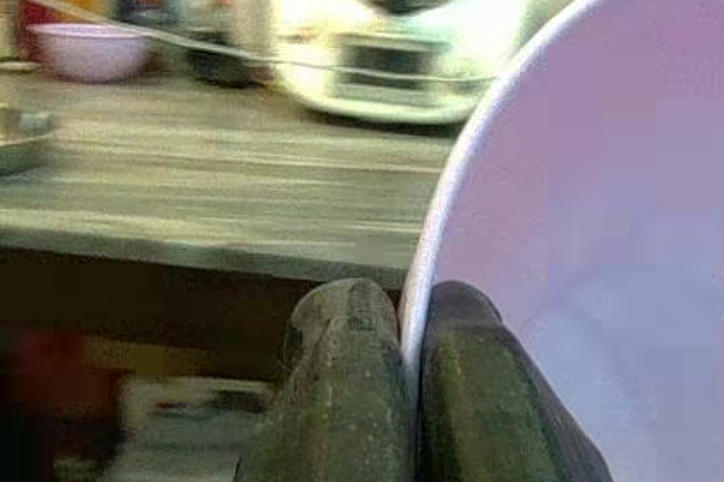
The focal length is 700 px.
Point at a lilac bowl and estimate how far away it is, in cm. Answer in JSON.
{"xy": [90, 52], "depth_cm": 88.9}
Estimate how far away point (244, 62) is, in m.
0.99
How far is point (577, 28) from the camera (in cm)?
8.9
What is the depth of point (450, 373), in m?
0.07
